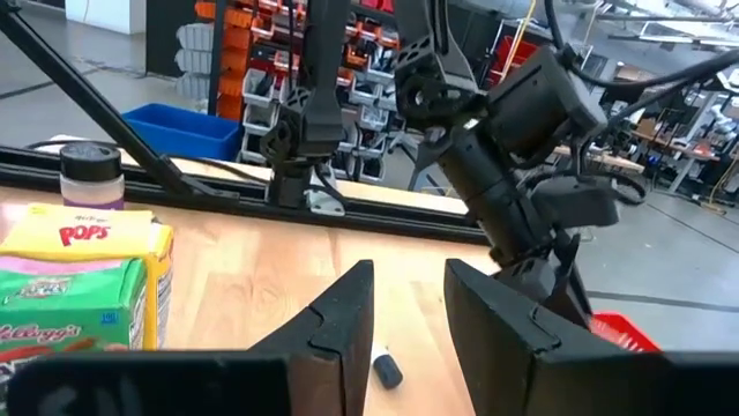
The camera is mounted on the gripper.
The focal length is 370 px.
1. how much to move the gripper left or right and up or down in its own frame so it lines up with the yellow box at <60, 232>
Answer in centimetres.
left by 18.2 cm, down by 2.8 cm
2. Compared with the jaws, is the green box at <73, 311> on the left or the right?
left
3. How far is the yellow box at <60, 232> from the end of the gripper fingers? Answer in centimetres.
20.5 cm
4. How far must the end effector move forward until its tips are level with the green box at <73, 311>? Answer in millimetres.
49 mm
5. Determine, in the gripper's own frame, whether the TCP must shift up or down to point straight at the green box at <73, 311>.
down
